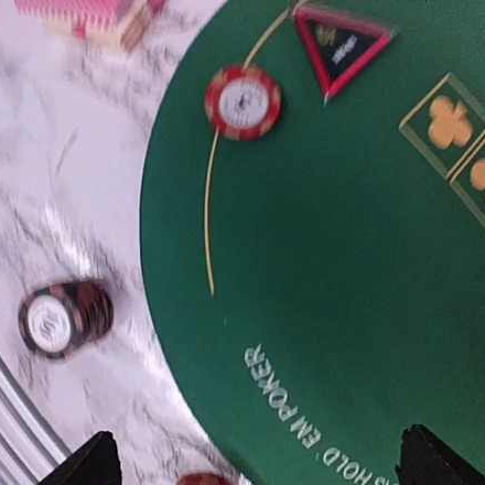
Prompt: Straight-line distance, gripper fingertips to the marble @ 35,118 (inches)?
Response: 9.1 in.

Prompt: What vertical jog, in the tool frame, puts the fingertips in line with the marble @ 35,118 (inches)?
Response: Up by 3.2 in.

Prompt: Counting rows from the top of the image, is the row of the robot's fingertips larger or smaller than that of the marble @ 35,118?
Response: Larger.

